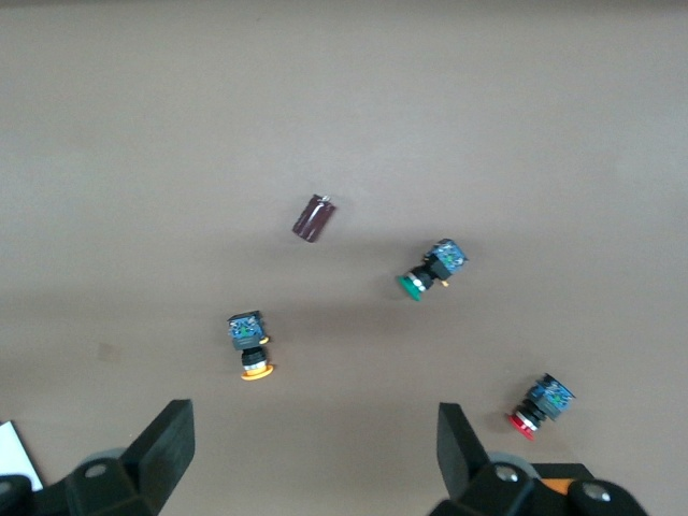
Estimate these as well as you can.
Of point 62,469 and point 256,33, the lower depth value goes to point 256,33.
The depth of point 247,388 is 53.8 cm.
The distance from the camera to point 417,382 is 53.2 cm.
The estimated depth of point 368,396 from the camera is 53.6 cm.
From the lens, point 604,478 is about 54.6 cm away.
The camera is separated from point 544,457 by 54.3 cm.
